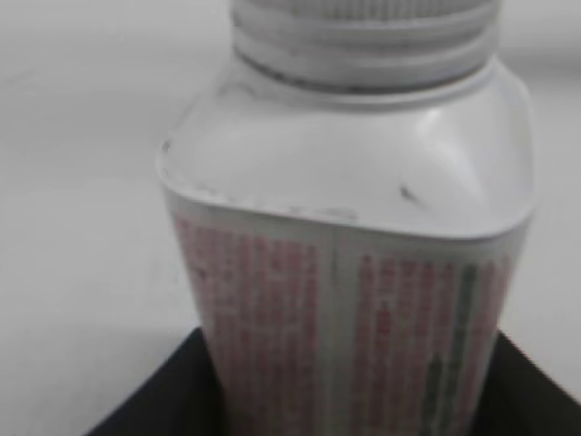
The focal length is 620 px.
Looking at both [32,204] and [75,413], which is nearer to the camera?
[75,413]

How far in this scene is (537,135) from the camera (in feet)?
0.877

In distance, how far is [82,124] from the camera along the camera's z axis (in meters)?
0.293

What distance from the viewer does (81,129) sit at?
28.9 centimetres

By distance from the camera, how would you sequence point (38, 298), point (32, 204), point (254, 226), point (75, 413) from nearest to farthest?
point (254, 226), point (75, 413), point (38, 298), point (32, 204)

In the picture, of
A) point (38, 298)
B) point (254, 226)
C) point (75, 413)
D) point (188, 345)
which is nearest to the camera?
point (254, 226)

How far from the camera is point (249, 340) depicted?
91 millimetres

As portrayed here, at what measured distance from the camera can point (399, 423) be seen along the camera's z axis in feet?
0.307

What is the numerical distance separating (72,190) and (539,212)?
0.180 m

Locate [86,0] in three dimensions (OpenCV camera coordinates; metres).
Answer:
(-0.140, -0.149, 0.433)

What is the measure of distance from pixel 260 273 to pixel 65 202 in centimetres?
18.0

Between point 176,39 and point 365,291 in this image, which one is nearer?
point 365,291

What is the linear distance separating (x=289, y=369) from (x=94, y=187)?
0.596 ft

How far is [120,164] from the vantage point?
264 mm

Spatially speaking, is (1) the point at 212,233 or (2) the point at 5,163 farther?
(2) the point at 5,163

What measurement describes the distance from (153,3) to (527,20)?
9.68 inches

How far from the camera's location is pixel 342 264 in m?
0.081

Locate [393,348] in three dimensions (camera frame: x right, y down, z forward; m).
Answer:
(0.014, 0.018, 0.086)

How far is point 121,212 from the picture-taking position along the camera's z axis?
0.237 m

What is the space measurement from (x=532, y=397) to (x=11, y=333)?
15.6cm

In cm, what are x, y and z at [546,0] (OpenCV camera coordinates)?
(17.1, -14.6, 40.3)

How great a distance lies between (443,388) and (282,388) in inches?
0.93

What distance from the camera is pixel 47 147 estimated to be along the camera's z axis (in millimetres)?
278
